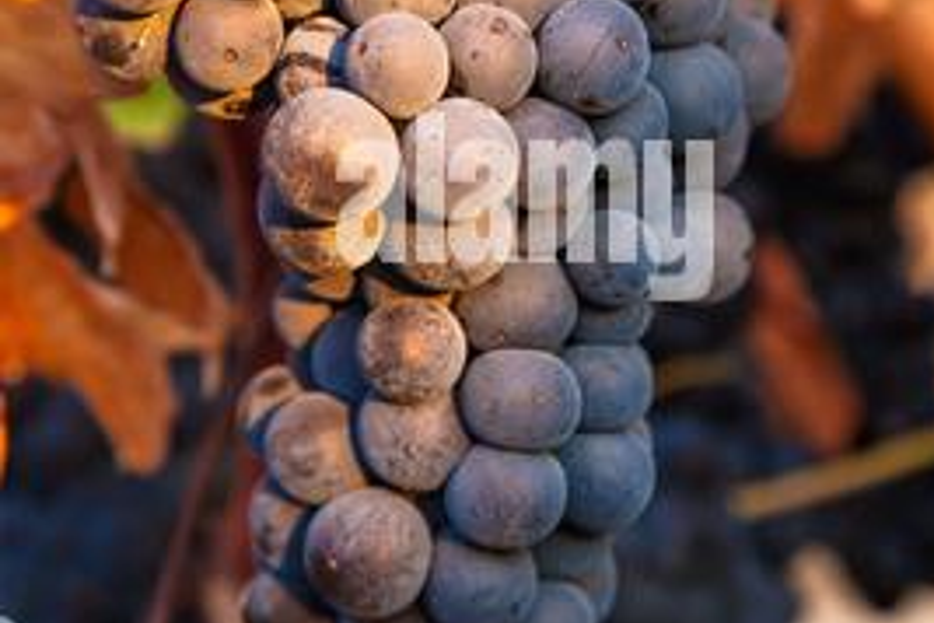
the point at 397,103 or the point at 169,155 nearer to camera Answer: The point at 397,103 is closer.
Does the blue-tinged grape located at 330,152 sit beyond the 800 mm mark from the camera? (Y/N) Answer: N
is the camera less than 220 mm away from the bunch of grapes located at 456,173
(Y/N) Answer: N
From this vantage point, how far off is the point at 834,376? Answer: Depth: 639 mm.
